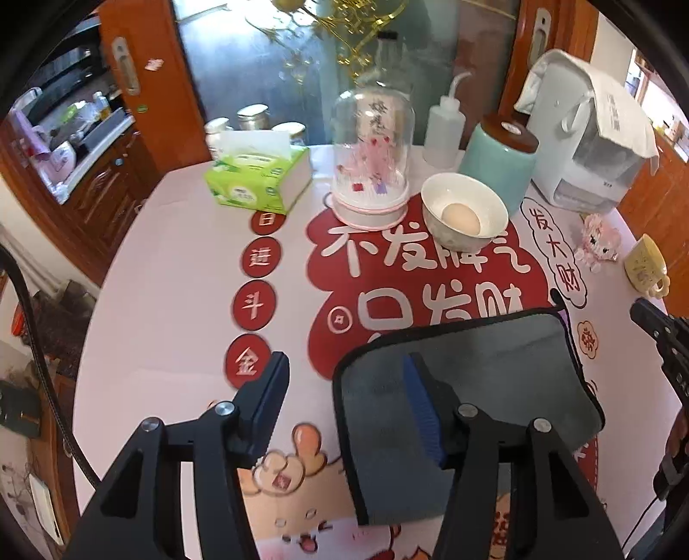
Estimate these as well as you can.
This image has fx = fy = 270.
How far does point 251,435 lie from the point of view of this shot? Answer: Roughly 69 mm.
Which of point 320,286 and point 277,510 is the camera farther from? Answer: Point 320,286.
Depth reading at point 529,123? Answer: Roughly 337 mm.
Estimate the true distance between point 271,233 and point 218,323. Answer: Roughly 141 mm.
